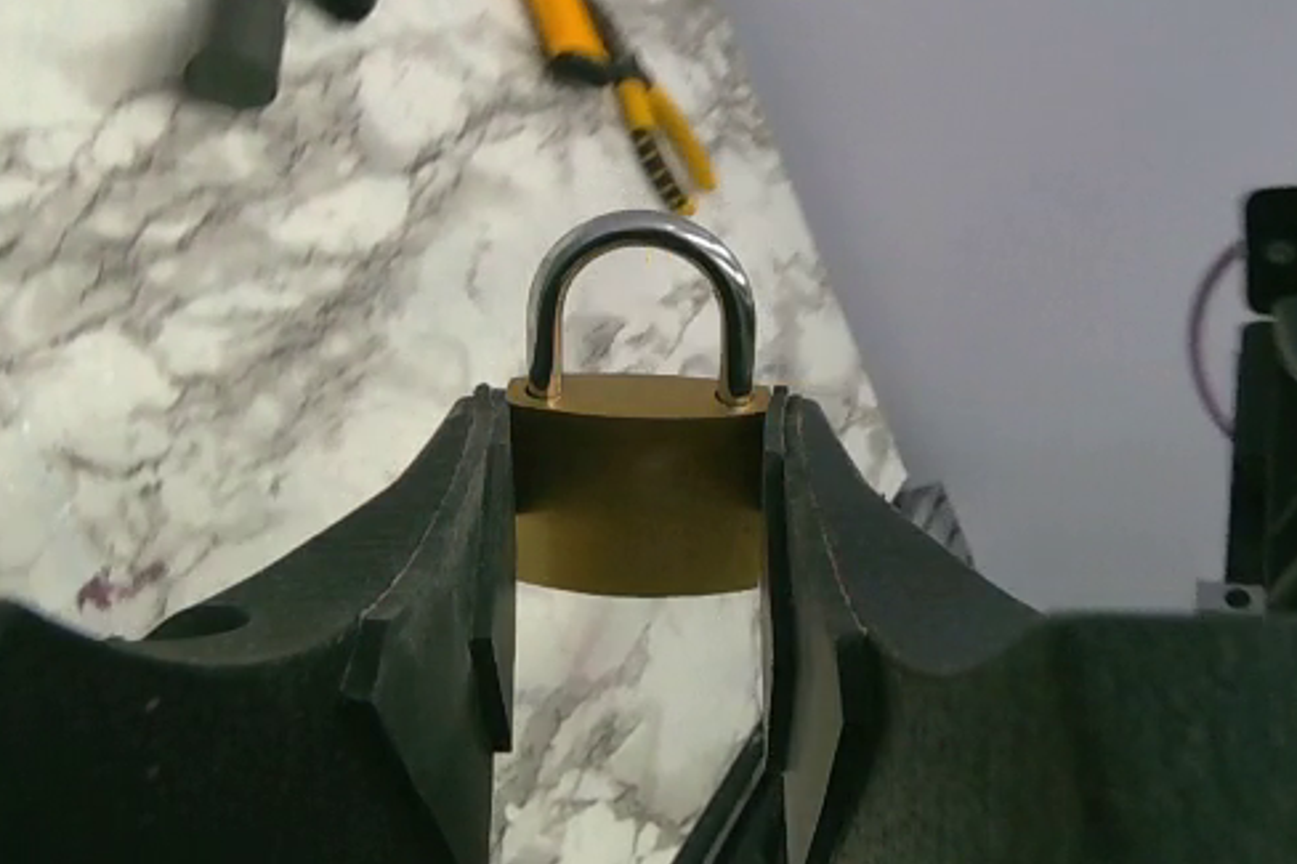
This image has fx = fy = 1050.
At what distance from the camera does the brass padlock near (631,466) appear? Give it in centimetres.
The depth is 13.7 cm.
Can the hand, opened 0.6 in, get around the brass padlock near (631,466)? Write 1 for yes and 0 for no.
0
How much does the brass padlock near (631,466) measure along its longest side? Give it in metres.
About 0.052 m, I think.
